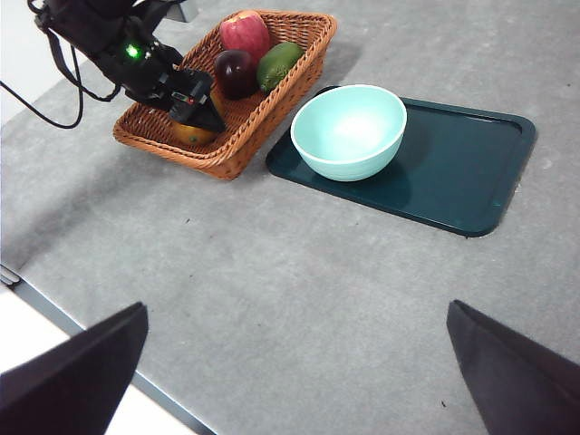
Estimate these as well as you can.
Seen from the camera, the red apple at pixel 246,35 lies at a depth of 563 millimetres.
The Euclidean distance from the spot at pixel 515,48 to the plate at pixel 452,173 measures 227 millimetres.
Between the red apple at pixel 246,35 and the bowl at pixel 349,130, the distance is 218 millimetres.
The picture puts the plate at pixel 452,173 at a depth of 419 millimetres.
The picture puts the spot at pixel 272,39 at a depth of 610 millimetres.
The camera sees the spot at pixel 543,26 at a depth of 531 millimetres.
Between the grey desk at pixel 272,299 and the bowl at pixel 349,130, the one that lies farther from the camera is the bowl.
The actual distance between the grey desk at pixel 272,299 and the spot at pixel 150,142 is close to 236 millimetres.
